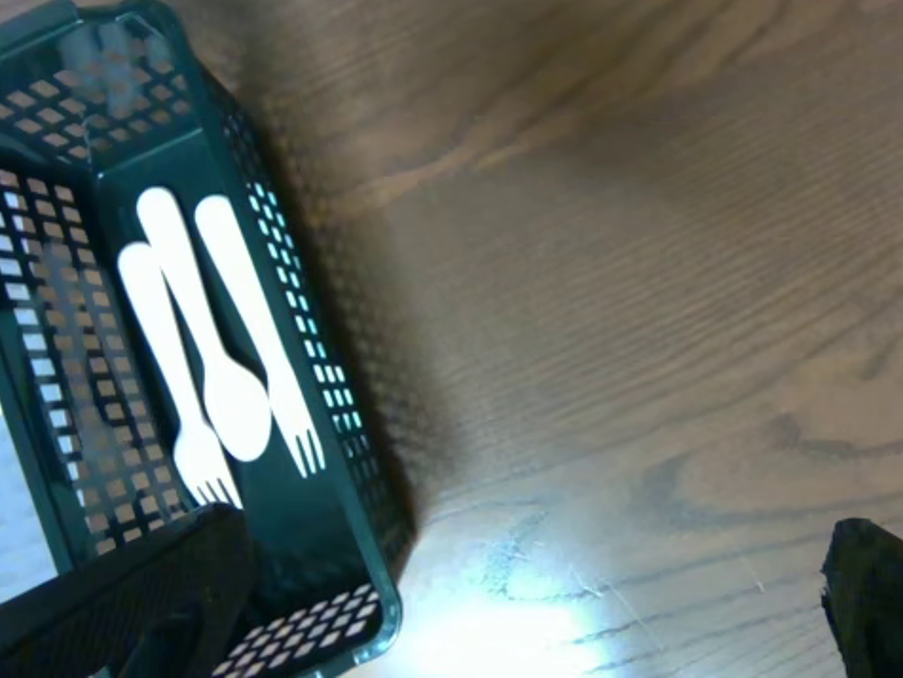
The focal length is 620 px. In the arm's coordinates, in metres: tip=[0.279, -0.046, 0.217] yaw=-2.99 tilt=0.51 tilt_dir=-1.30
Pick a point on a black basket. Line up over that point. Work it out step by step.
Black basket: pixel (86, 116)
Going straight down, the gripper lands at: (565, 436)
Offset right in the image: about -0.238 m
Offset up in the image: about 0.158 m
Image right, in the arm's axes = (cos(yaw), sin(yaw)) = (cos(-2.99), sin(-2.99)) = (-0.989, -0.151)
Image up, in the arm's axes = (-sin(yaw), cos(yaw)) = (0.151, -0.989)
Move = offset right * image right + offset up * image up = -0.238 * (-0.989, -0.151) + 0.158 * (0.151, -0.989) = (0.259, -0.120) m
New position = tip + move = (0.279, -0.046) + (0.259, -0.120) = (0.538, -0.166) m
Length of the move = sqrt(0.259^2 + (-0.120)^2) = 0.285 m
Lined up before moving (within 0.02 m)? 0.285 >= 0.02, so no
